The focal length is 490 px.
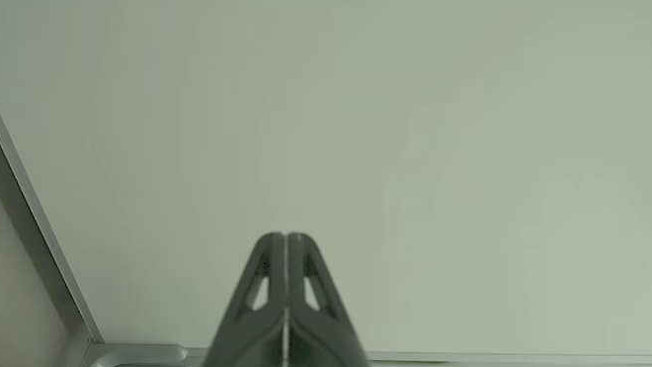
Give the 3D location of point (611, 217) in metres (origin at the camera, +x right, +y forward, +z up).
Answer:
(0.373, 0.665, -0.045)

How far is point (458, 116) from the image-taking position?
59.9cm

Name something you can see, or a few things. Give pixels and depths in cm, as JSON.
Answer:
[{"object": "pale wall panel", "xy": [428, 79], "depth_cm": 57.5}]

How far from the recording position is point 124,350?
0.847 metres

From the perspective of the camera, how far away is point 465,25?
21.31 inches

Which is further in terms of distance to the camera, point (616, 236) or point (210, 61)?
point (616, 236)

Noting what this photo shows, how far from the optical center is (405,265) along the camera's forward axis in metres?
0.733

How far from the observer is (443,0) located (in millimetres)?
529

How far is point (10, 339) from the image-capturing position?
69.3cm

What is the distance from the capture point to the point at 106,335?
825 mm

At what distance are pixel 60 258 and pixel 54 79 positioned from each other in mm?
311

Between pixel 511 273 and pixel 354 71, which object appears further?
pixel 511 273

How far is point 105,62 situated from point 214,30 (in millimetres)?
142

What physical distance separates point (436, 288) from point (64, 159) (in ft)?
1.899

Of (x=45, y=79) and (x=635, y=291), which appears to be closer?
(x=45, y=79)

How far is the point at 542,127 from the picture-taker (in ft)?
1.972

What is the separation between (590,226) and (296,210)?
0.393 meters

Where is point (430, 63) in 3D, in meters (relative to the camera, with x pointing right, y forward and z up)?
(0.115, 0.565, 0.134)
